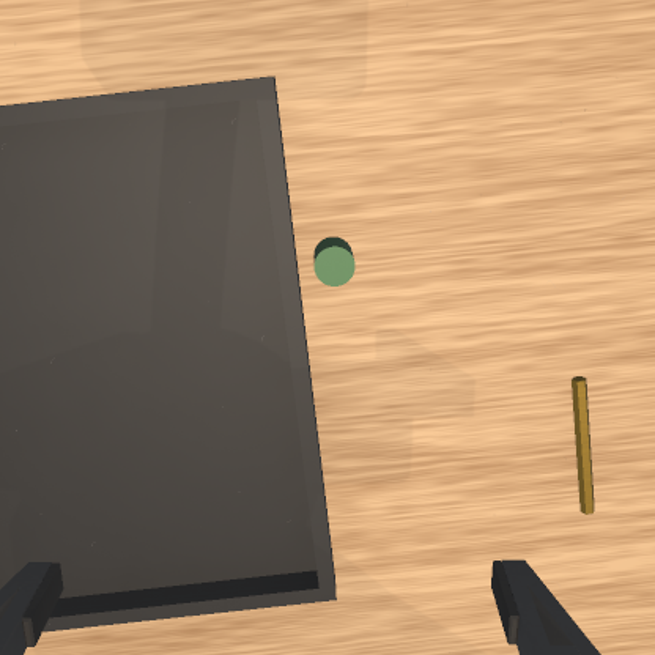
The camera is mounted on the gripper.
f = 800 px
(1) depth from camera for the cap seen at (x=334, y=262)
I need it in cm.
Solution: 33.9 cm.
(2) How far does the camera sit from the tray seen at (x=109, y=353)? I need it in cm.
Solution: 36.8 cm.
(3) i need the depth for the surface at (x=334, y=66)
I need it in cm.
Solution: 33.3 cm.
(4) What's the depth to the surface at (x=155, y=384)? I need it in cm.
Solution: 37.3 cm.
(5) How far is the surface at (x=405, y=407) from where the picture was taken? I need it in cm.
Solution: 38.3 cm.
